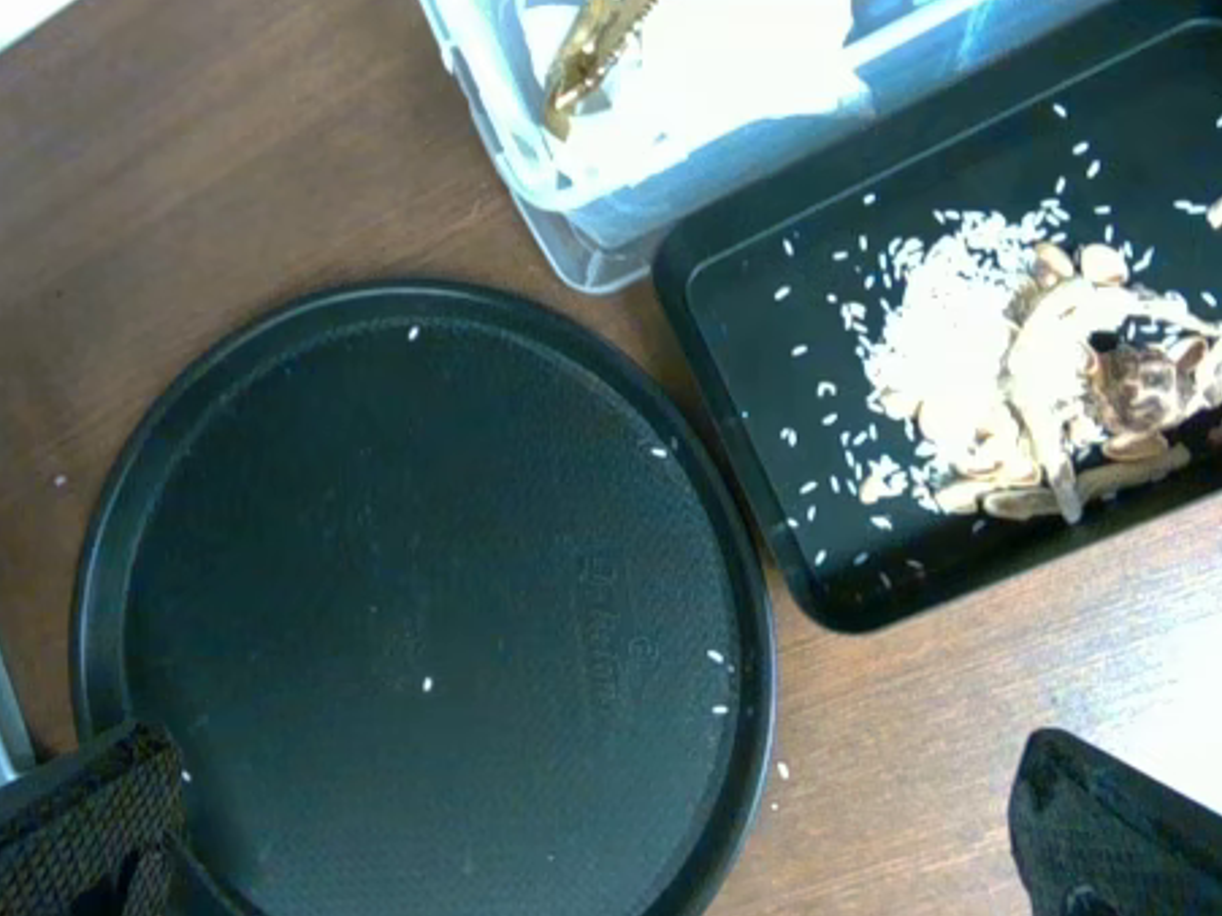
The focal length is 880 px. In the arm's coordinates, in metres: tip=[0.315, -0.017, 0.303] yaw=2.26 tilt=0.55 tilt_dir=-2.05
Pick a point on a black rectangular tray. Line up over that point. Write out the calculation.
Black rectangular tray: at (1215, 82)
Going straight down, the gripper lands at: (754, 580)
Error right in the image: about 0.190 m
Error up in the image: about 0.207 m
Image right, in the arm's axes = (cos(yaw), sin(yaw)) = (cos(2.26), sin(2.26)) = (-0.636, 0.772)
Image up, in the arm's axes = (-sin(yaw), cos(yaw)) = (-0.772, -0.636)
Move = error right * image right + error up * image up = 0.190 * (-0.636, 0.772) + 0.207 * (-0.772, -0.636) = (-0.281, 0.015) m
Target = tip + move = (0.315, -0.017) + (-0.281, 0.015) = (0.034, -0.002) m
Length of the move = sqrt((-0.281)^2 + 0.015^2) = 0.281 m
Already lined up (within 0.02 m)? 0.281 >= 0.02, so no
